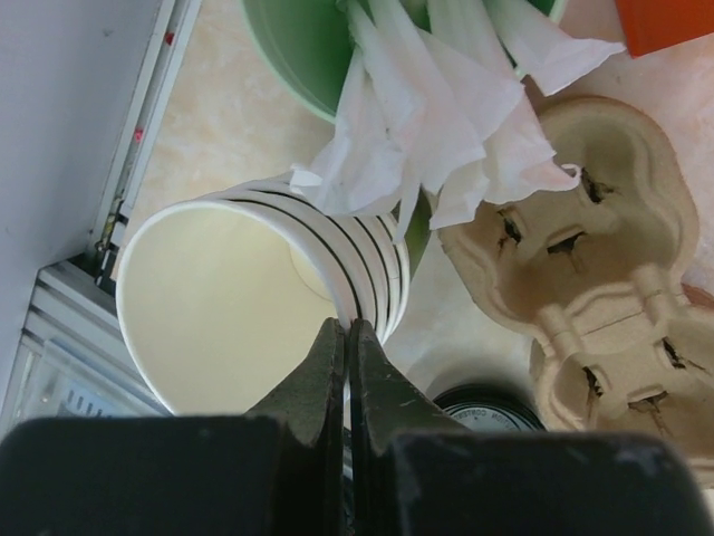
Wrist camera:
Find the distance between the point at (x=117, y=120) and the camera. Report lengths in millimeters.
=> roughly 396 millimeters
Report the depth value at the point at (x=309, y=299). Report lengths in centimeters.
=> roughly 23.1 centimeters
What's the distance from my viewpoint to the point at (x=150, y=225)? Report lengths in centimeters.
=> roughly 14.6 centimeters
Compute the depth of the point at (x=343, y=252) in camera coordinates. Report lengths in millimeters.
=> roughly 152 millimeters
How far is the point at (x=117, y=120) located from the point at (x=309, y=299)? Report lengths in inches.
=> roughly 11.0 inches
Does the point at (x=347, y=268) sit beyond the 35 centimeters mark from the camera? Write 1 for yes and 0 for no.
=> 0
